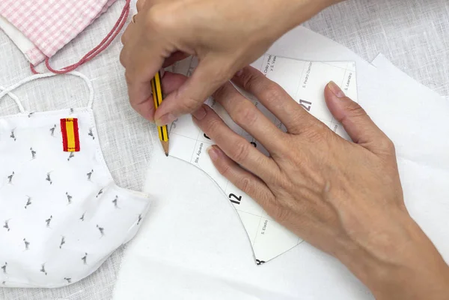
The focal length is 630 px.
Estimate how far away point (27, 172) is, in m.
0.46
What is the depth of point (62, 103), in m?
0.48
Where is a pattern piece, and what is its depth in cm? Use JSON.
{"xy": [304, 96], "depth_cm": 47.8}
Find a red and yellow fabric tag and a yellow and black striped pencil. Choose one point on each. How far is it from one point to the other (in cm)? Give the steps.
Red and yellow fabric tag: pixel (69, 134), depth ≈ 47.1 cm
Yellow and black striped pencil: pixel (156, 104), depth ≈ 45.0 cm
Gap in the image plane ≈ 7.0 cm
Depth gap = 47.1 − 45.0 = 2.1 cm
Distance = √(gap in the image plane² + depth gap²) = √(7.0² + 2.1²) = 7.3 cm
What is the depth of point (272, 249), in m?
0.47
